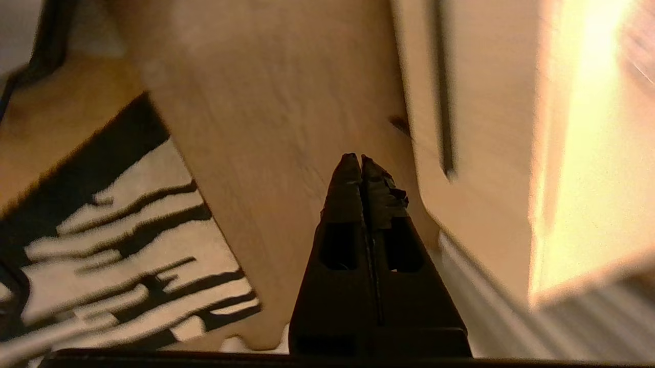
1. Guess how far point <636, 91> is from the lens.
About 30.4 centimeters.
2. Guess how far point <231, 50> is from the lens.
About 59.8 centimeters.
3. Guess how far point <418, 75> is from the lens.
About 53.0 centimeters.
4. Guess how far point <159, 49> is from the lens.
About 57.0 centimeters.
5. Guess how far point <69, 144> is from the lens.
About 59.7 centimeters.
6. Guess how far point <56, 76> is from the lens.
About 55.0 centimeters.
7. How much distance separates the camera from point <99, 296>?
About 74.4 centimeters.
